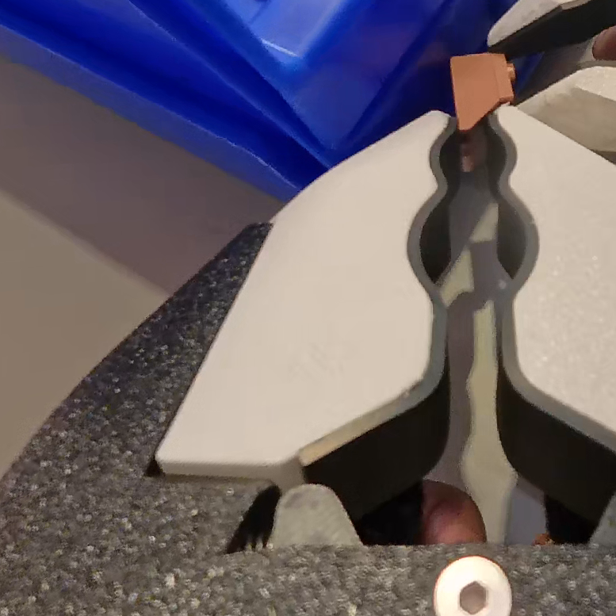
* **proximity winner pixel (200, 325) vs pixel (146, 255):** pixel (200, 325)
* **the reddish-brown brick at (480, 81) to pixel (151, 73) dist:** 71 mm
* **pixel (303, 454) distance to camera:** 71 mm
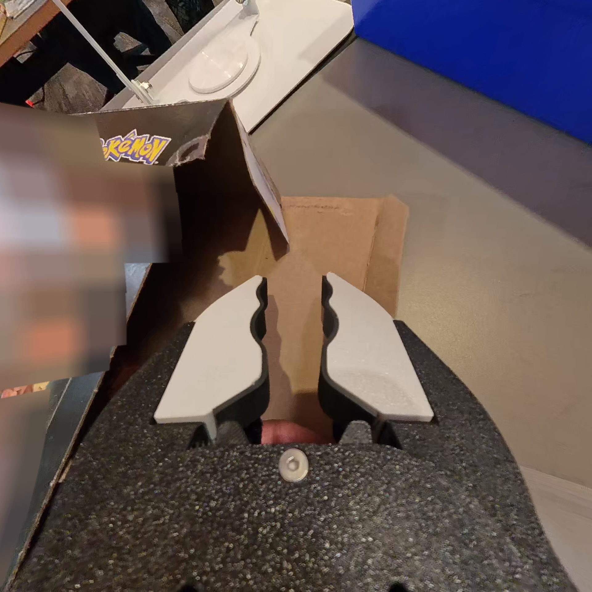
* **the blue bin at (480, 57) to pixel (554, 519) dist:** 238 mm
* **pixel (236, 43) distance to camera:** 238 mm
